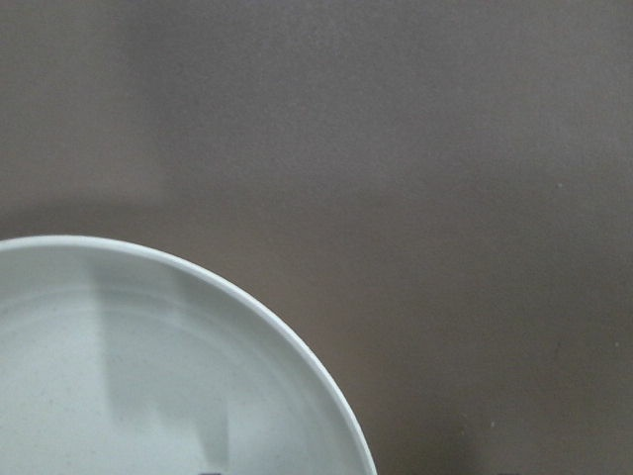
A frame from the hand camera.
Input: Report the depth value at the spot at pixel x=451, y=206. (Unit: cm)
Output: The spot at pixel x=451, y=206 sits about 16.3 cm away.
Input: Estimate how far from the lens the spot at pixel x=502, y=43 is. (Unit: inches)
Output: The camera is 6.3 in from the spot at pixel x=502, y=43.
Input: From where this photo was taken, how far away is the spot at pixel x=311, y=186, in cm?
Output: That's 16.2 cm.
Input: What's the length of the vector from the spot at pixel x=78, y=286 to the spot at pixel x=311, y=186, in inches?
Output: It comes to 3.4 in.
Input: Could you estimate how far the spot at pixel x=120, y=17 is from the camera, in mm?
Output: The spot at pixel x=120, y=17 sits about 160 mm away.
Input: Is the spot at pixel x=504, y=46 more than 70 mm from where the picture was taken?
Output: Yep.
